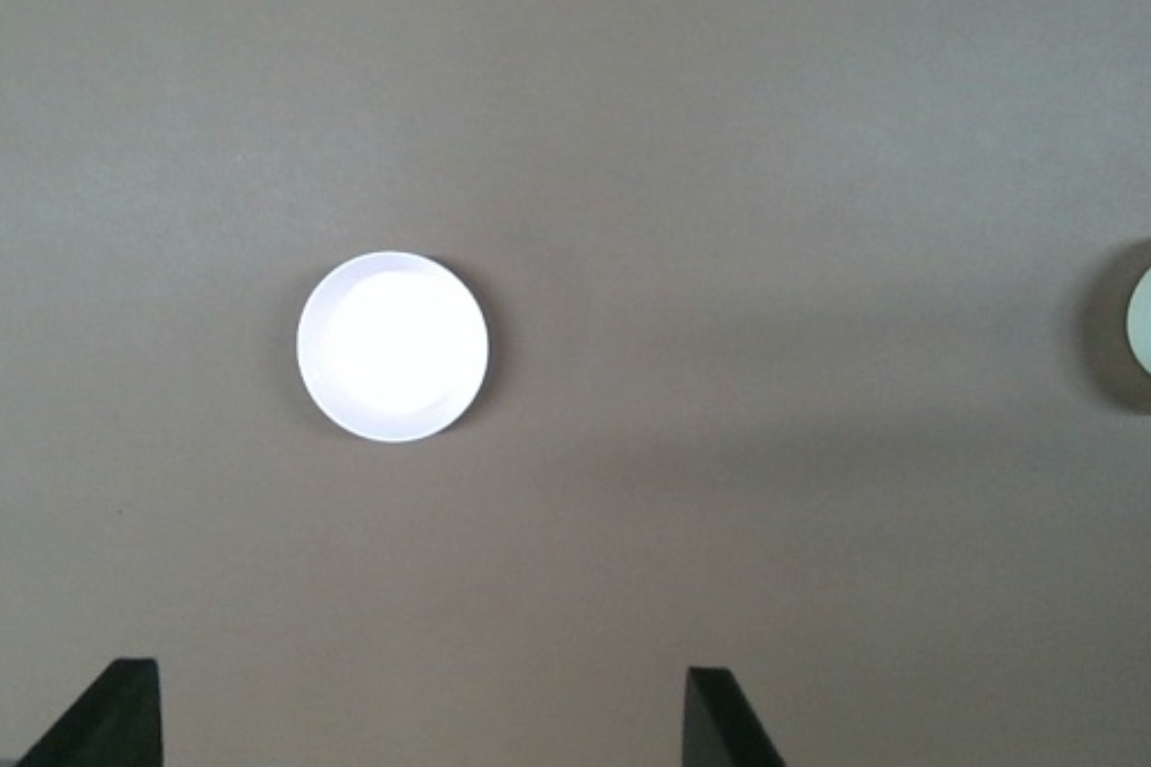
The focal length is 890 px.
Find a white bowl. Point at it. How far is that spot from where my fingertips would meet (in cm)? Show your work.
Where the fingertips would meet: pixel (424, 718), depth ≈ 16.4 cm
White bowl: pixel (394, 336), depth ≈ 58.9 cm
Forward = object depth - fingertip depth = 58.9 - 16.4 = 42.5 cm
Right of the fingertips ≈ -4.7 cm
Down from the fingertips ≈ -9.2 cm
Total distance = sqrt(forward^2 + right^2 + down^2) = sqrt(42.5^2 + (-4.7)^2 + (-9.2)^2) = 43.7 cm
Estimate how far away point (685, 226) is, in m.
0.582
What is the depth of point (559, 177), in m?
0.580
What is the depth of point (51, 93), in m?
0.578
